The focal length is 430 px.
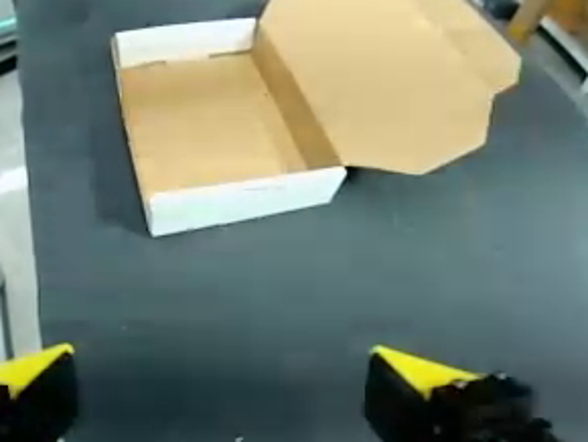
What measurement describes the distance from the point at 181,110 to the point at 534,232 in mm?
358

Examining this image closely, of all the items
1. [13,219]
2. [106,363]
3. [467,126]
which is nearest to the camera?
[106,363]

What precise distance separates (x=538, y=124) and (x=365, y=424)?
0.422 metres

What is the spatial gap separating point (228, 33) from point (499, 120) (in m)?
0.325

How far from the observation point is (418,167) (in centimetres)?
29.3

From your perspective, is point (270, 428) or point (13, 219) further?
point (13, 219)

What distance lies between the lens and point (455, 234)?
0.351m

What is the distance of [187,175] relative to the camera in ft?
1.072

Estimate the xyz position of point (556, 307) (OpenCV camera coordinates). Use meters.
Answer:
(0.247, 0.082, 0.335)

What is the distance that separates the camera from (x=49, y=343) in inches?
9.37

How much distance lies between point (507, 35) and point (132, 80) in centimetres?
59.2

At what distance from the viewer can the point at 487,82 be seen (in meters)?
0.311

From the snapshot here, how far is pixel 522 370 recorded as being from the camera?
0.297 meters

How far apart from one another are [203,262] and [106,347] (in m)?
0.090

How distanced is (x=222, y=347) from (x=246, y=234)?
87 millimetres

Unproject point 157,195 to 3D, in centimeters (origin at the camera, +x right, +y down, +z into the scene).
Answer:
(-8.8, -1.6, 26.5)

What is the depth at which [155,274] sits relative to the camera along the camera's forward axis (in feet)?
0.921

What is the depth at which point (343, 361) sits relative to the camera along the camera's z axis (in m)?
0.277

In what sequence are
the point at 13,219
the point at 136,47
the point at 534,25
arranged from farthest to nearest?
the point at 534,25, the point at 13,219, the point at 136,47

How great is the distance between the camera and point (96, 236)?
28.5cm

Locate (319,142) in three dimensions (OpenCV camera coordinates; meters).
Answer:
(0.021, -0.061, 0.332)

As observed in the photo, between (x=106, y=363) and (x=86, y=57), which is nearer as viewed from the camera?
(x=106, y=363)

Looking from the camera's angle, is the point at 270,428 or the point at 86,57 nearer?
the point at 270,428
